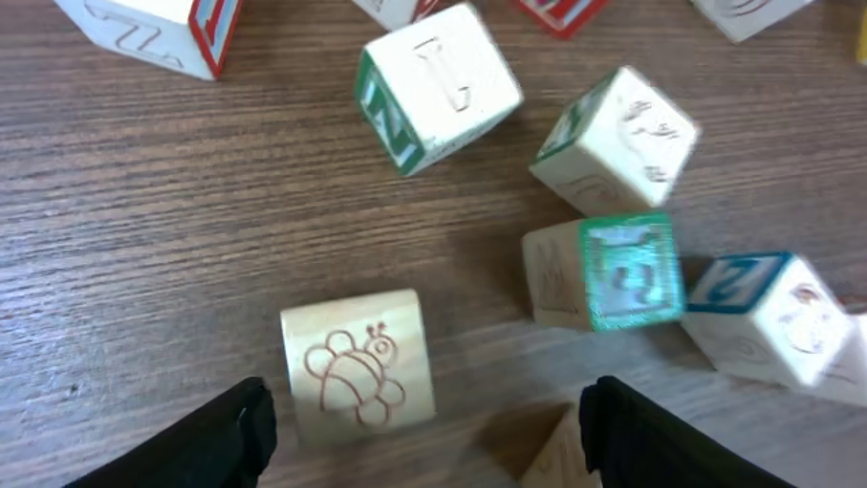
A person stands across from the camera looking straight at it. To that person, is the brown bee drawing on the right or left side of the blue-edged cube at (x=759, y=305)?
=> right
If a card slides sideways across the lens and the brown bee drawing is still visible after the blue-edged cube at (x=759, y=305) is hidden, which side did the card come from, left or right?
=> right
